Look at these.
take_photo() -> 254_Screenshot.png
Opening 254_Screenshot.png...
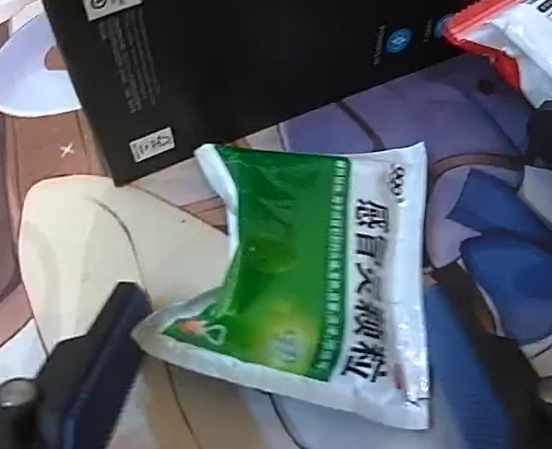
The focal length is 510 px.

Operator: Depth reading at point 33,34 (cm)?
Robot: From where the picture was taken, point 33,34 is about 20cm away.
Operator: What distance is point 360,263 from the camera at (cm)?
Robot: Seen from the camera, point 360,263 lies at a depth of 13cm.
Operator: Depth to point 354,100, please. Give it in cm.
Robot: From the lens, point 354,100 is about 17cm away.
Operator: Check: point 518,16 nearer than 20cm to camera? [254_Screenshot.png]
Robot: yes
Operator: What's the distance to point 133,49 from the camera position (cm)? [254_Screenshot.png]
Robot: Along the camera's viewing axis, point 133,49 is 11cm out.
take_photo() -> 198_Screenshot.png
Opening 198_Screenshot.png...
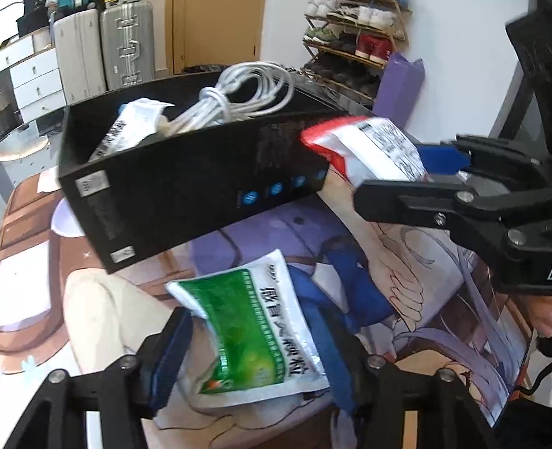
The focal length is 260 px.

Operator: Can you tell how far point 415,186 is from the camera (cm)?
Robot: Seen from the camera, point 415,186 lies at a depth of 10cm.
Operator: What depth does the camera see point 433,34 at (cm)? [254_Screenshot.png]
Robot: The depth at point 433,34 is 16cm.
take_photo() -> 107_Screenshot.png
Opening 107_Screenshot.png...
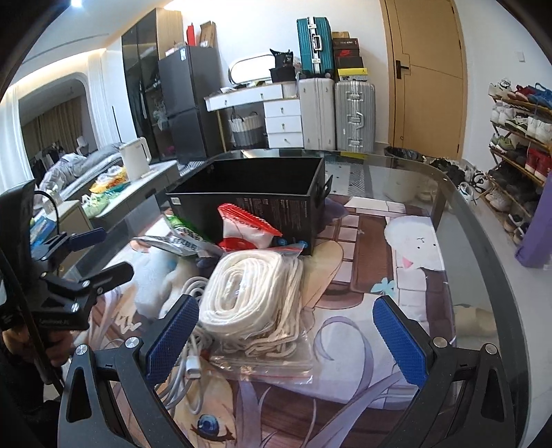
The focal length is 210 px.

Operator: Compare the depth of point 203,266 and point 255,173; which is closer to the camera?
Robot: Depth-wise, of point 203,266 and point 255,173, the nearer is point 203,266.
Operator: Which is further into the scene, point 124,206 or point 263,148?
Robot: Between point 124,206 and point 263,148, the greater distance from the camera belongs to point 263,148.
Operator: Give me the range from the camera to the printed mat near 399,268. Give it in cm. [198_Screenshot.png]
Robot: The camera sees the printed mat near 399,268 at a depth of 17cm.
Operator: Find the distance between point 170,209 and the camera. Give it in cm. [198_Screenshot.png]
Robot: Relative to the camera, point 170,209 sits at a depth of 13cm.
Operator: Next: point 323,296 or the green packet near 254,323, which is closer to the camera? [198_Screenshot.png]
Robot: Of point 323,296 and the green packet near 254,323, the lower depth value goes to the green packet near 254,323.
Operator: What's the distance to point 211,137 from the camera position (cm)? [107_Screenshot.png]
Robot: The depth at point 211,137 is 209cm.
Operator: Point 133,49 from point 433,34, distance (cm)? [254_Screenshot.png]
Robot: Taking depth into account, point 133,49 and point 433,34 are 10cm apart.
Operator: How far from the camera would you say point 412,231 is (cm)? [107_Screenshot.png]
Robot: The camera is separated from point 412,231 by 25cm.
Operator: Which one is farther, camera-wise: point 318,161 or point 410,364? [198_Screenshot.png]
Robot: Of point 318,161 and point 410,364, the one farther from the camera is point 318,161.
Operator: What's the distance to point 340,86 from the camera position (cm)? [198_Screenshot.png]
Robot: The range from the camera to point 340,86 is 145cm.
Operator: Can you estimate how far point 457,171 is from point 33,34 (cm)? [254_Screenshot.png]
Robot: Straight-line distance, point 33,34 to point 457,171: 18cm.
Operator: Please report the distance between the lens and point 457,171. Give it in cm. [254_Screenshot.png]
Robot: The camera is separated from point 457,171 by 15cm.
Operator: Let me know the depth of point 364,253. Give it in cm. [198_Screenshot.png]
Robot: Seen from the camera, point 364,253 lies at a depth of 17cm.
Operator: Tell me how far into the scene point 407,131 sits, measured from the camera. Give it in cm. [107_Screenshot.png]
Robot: The estimated depth of point 407,131 from the camera is 180cm.
